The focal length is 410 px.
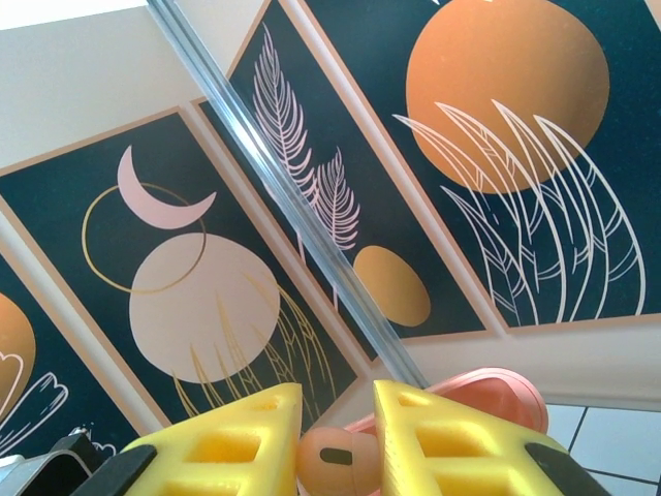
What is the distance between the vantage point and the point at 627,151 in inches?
15.86

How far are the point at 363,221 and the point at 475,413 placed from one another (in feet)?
2.175

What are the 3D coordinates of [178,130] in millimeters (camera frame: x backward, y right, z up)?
(-736, -276, 220)

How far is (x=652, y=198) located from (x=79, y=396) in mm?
747

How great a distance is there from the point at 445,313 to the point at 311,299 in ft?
0.837

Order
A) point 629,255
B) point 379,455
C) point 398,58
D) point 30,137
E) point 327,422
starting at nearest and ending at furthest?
point 379,455 < point 629,255 < point 398,58 < point 30,137 < point 327,422

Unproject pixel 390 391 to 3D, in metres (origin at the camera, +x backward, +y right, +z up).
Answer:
(-0.082, 0.012, -0.028)

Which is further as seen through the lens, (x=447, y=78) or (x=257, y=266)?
(x=257, y=266)

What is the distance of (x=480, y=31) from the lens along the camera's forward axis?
1.430 feet

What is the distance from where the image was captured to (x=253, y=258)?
75.9cm

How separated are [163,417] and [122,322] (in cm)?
15.9

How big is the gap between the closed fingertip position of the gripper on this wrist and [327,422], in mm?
721

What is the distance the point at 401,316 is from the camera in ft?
2.617

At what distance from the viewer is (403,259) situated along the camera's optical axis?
0.709 metres

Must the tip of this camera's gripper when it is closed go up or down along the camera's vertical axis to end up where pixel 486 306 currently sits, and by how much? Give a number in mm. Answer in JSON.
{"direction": "down", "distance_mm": 50}

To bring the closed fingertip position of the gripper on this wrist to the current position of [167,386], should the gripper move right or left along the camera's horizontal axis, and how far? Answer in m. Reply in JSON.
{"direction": "left", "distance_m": 0.256}

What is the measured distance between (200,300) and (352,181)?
328 mm

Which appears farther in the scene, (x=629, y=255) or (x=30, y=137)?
(x=30, y=137)

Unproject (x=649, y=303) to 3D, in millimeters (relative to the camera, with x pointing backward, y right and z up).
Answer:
(-464, 367, -59)

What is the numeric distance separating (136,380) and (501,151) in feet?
1.983

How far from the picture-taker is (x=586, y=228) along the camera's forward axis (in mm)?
469

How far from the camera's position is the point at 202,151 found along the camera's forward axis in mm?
754

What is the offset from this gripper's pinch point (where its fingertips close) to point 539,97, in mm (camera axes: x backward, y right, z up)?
(-338, 221, 199)

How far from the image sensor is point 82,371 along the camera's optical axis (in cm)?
58.0

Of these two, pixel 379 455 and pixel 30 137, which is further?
pixel 30 137

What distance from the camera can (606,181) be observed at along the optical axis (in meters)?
0.429

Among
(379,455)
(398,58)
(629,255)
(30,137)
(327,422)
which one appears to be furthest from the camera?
(327,422)
